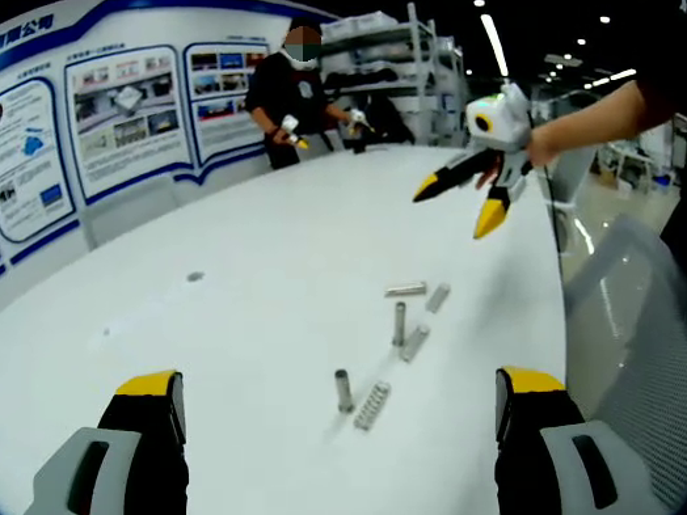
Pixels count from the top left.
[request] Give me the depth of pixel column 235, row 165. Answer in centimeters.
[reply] That's 231.4 centimeters.
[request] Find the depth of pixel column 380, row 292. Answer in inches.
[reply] The depth is 15.8 inches.
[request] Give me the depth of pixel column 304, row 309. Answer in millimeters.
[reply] The camera is 381 millimeters from pixel column 304, row 309.
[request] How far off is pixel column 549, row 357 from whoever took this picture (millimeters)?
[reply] 247 millimeters or so.
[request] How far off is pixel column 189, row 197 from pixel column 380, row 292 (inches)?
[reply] About 85.3 inches apart.
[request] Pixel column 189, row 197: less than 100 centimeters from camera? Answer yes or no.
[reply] No.
